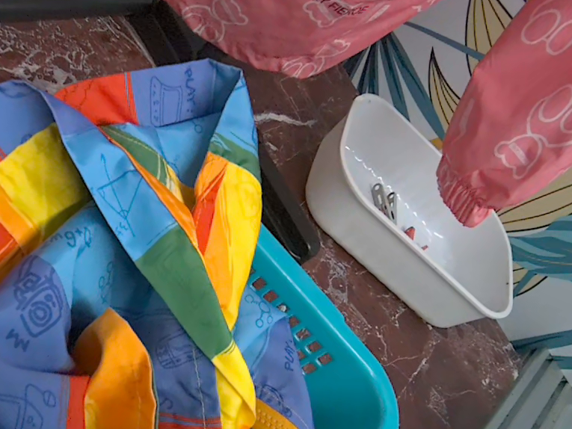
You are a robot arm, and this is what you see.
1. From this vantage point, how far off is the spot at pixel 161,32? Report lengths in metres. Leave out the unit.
0.490
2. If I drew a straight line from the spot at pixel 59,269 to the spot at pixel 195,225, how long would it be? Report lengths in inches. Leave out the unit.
3.1
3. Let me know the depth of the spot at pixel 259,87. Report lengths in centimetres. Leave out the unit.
60.4
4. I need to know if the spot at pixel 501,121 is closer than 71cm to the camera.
Yes
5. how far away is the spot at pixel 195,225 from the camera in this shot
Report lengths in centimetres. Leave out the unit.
24.1
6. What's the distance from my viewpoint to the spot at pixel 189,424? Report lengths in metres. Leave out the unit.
0.205
